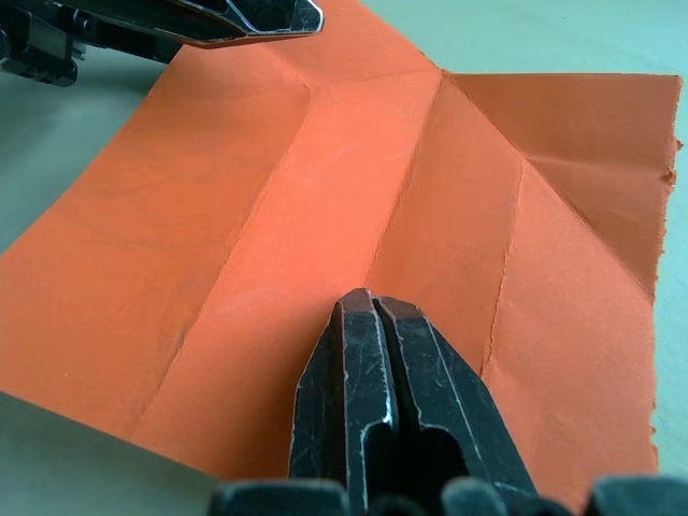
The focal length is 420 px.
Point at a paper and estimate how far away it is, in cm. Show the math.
Location: (283, 176)
Opposite edges: (41, 219), (655, 268)
Apparent span = sqrt((655 - 41)^2 + (268 - 219)^2) = 616 px
Actual span: about 16.6 cm
Depth = focal length * actual span / apparent span = 420 * 16.6 / 616 = 11.3 cm
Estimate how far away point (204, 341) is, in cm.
9.4
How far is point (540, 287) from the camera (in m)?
0.107
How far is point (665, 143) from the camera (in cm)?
11.8
